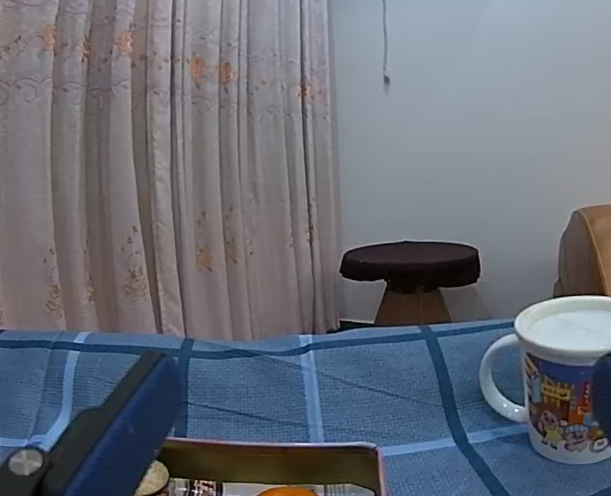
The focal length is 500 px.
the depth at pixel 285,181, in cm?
228.1 centimeters
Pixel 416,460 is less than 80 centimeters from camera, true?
yes
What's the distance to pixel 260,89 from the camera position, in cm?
211.2 centimeters
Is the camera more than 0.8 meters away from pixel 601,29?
yes
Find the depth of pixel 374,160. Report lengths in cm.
264.1 centimeters
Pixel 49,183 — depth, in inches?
47.9 inches
